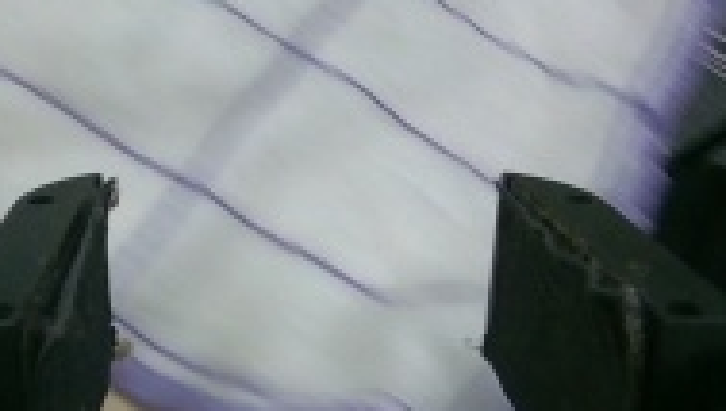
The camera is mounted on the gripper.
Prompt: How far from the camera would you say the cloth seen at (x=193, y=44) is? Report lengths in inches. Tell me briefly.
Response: The z-distance from the camera to the cloth seen at (x=193, y=44) is 7.8 in.

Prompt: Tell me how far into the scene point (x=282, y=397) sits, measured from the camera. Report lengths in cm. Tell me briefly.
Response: Point (x=282, y=397) sits 16.1 cm from the camera.

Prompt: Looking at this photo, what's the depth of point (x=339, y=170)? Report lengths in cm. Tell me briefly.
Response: The distance from the camera to point (x=339, y=170) is 19.3 cm.

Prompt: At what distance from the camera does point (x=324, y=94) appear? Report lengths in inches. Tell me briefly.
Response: The distance between the lens and point (x=324, y=94) is 8.0 in.

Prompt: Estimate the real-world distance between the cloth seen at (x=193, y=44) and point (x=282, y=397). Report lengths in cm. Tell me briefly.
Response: The cloth seen at (x=193, y=44) and point (x=282, y=397) sit about 8.8 cm from each other.

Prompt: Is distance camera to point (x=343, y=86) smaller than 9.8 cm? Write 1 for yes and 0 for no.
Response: 0

